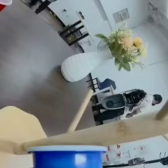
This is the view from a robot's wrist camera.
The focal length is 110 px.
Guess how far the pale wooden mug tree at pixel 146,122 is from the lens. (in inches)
I'd say 2.9 inches.
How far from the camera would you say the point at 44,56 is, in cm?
35.6 centimetres, roughly.
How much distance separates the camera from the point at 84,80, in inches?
25.8 inches from the camera.
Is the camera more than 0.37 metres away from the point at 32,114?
no
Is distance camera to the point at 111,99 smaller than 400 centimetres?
yes
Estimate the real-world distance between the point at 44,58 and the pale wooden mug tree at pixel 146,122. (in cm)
Roughly 35.1 centimetres.
